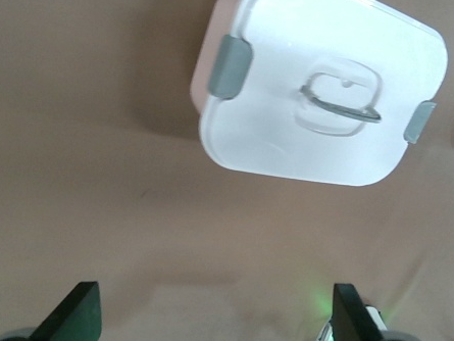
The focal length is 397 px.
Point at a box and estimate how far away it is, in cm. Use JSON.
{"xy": [319, 150], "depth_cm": 52.3}
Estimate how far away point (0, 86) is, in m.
0.480
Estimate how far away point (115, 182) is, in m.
0.600
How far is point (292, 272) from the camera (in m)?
0.865
